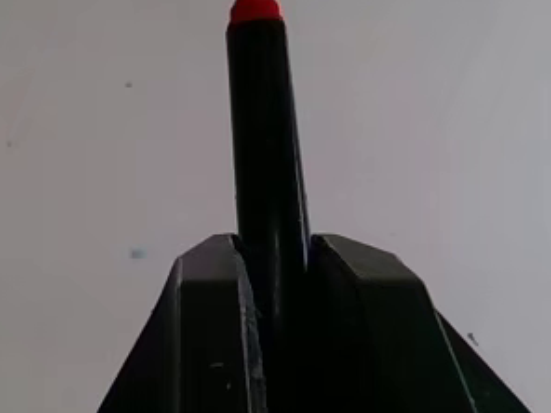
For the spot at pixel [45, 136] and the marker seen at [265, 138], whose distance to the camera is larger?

the spot at pixel [45, 136]

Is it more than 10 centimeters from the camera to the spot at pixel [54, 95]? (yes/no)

yes

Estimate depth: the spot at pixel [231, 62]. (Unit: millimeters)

106 millimeters

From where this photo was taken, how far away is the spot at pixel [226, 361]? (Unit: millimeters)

65 millimeters

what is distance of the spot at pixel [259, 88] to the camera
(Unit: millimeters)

102 millimeters

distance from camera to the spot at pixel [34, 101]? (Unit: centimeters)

20.9 centimeters

